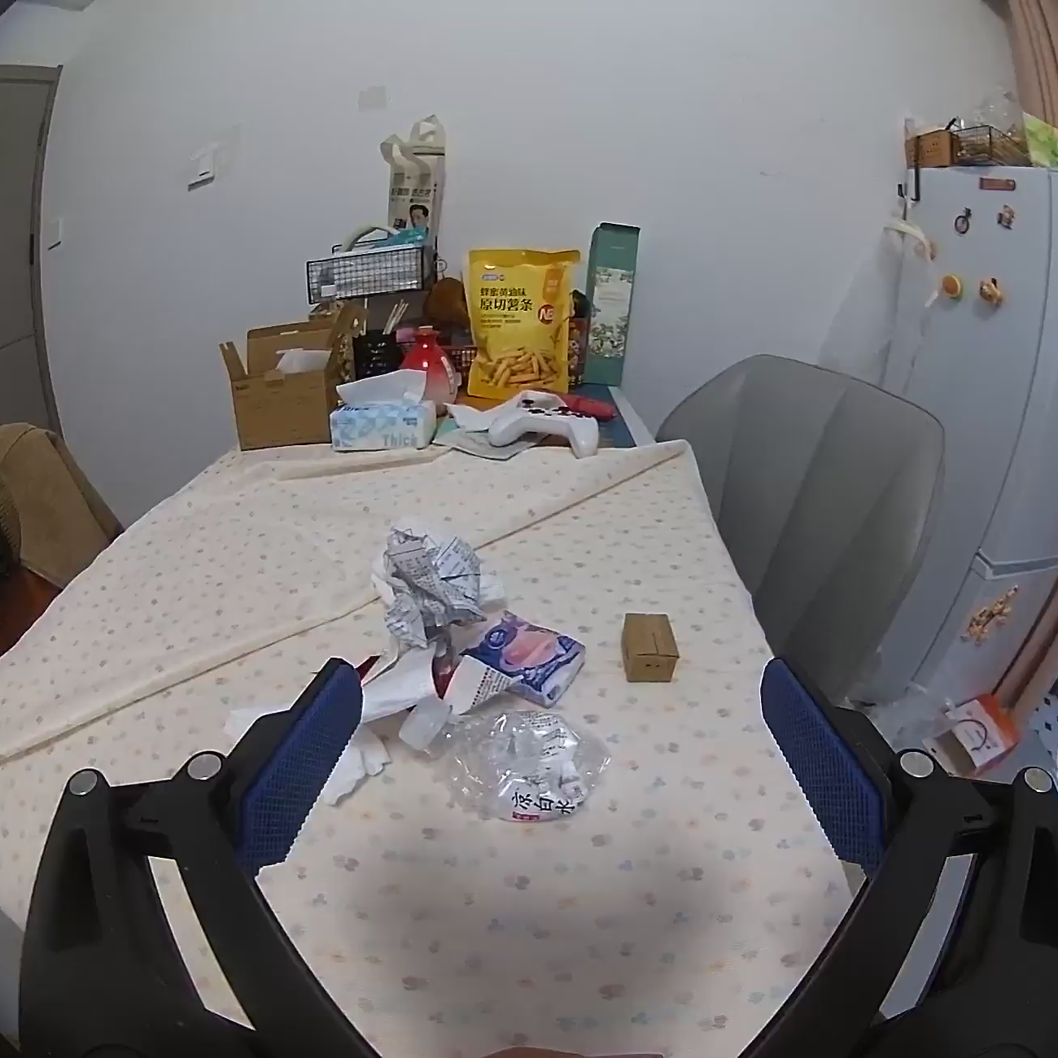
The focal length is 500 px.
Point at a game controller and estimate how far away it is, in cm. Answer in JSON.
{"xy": [528, 420], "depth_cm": 68.8}
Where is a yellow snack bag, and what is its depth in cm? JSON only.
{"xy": [519, 291], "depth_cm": 83.3}
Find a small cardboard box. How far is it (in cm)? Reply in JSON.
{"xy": [275, 409], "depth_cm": 64.7}
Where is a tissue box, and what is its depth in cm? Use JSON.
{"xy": [361, 427], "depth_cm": 63.9}
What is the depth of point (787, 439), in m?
0.696
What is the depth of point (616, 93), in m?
0.797
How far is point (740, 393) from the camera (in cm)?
75.1
